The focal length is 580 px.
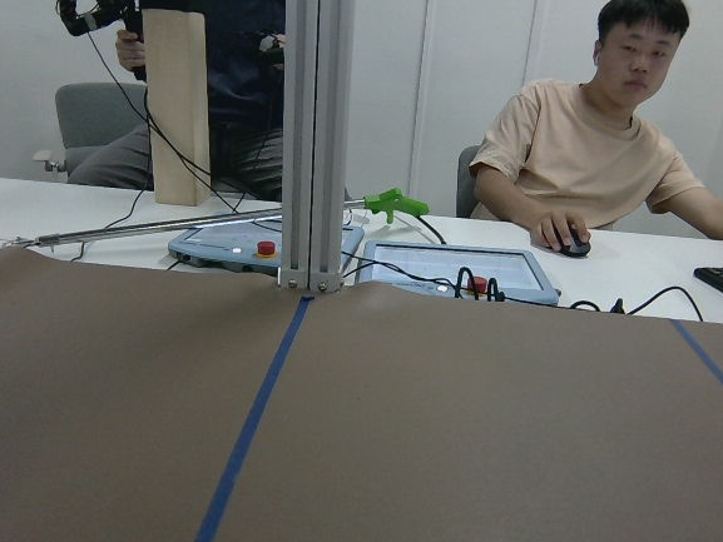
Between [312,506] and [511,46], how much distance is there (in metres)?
2.322

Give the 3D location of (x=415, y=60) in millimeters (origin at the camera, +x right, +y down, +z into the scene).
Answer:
(219, -857, 2349)

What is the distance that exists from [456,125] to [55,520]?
232.6 centimetres

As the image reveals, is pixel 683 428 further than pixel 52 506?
Yes

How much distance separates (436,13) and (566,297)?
171.7 cm

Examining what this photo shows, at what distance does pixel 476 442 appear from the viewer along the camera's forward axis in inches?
16.39

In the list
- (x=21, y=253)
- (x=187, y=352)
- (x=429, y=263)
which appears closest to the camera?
(x=187, y=352)

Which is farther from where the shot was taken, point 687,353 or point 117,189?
point 117,189

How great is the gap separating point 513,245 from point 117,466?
3.027 feet

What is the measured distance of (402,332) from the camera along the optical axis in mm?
567

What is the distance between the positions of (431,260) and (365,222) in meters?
0.288

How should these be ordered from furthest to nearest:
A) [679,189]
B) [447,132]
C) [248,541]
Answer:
[447,132] > [679,189] > [248,541]

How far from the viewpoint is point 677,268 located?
109.5cm

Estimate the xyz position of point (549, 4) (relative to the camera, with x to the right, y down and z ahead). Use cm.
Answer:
(73.6, -104.6, 224.7)

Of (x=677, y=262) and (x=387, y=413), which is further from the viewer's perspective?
(x=677, y=262)

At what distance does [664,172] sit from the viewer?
147.8cm

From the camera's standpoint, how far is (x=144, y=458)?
382 millimetres

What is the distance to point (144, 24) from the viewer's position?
114.7 centimetres

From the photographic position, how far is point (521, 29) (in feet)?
7.532

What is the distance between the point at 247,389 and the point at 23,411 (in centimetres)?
15.8

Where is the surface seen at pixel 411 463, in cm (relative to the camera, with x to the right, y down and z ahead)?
(3.4, 13.1, 39.3)

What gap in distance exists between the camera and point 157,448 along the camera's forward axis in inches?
15.41

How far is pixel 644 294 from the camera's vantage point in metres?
0.964
